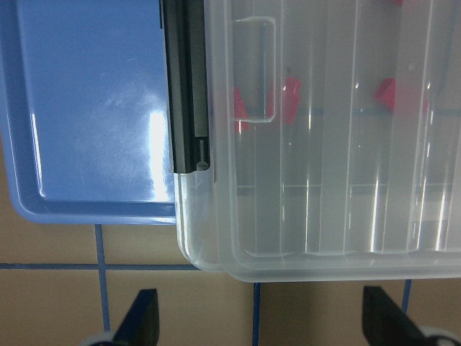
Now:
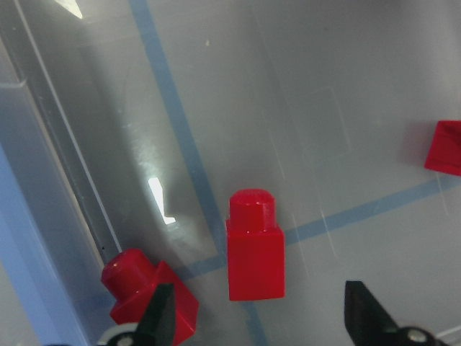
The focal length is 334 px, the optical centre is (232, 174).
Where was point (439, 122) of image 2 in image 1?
[383, 80]
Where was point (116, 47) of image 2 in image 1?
out of view
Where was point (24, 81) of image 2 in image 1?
out of view
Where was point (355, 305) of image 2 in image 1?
on the gripper
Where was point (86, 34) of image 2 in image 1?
out of view
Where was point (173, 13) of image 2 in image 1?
out of view
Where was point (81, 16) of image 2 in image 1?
out of view
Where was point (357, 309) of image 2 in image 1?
on the gripper
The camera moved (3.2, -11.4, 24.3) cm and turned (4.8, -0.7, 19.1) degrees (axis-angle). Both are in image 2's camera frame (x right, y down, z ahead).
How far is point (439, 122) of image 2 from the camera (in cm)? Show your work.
In image 1: (383, 80)
Lens distortion: small
With the camera's turn undone = (383, 80) rotated by (-4.8, 0.7, -19.1) degrees = (350, 65)
Shift in x = 350 - 439 = -89 px
Pixels from centre = 350 - 232 = 118 px
Depth = (focal length · move right - pixels from centre · move ahead) / shift = (334 · 3.2 - 118 · 24.3) / (-89) = (1068.8 - 2867.4) / (-89) = -1798.6 / (-89) = 20.2 cm
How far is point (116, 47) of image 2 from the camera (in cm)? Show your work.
In image 1: out of view, so can't triangulate
Depth by eye ≈ 19.1 cm
